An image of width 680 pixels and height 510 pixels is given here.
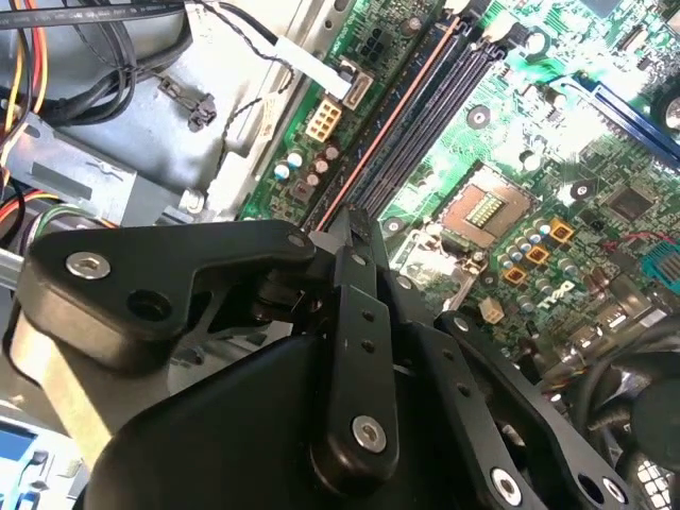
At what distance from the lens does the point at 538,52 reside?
0.634 ft

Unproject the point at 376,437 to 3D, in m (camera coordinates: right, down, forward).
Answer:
(0.006, 0.028, 0.063)

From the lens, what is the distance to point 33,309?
2.55 inches

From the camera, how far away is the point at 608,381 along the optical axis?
23.3cm

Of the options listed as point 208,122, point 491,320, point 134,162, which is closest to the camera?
point 208,122

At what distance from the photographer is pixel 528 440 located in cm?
9.2

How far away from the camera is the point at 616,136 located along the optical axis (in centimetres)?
21.4

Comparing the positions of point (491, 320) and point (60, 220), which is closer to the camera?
point (60, 220)

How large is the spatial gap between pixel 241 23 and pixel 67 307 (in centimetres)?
17.9

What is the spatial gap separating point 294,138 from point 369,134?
42 mm

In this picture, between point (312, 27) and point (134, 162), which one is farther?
point (134, 162)

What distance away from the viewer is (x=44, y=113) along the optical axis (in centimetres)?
20.0

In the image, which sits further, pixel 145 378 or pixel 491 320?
pixel 491 320

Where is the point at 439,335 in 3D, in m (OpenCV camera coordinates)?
(0.024, 0.019, 0.100)

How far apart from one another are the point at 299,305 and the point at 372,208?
0.441ft

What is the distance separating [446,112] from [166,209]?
0.525ft

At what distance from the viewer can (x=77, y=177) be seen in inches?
7.50

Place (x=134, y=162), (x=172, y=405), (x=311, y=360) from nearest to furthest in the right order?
1. (x=172, y=405)
2. (x=311, y=360)
3. (x=134, y=162)

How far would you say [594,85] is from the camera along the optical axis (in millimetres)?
199

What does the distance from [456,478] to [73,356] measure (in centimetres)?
6.3

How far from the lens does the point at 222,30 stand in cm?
20.7

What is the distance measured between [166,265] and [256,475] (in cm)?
4.2

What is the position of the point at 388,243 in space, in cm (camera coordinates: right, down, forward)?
(3.0, -0.6, 25.7)
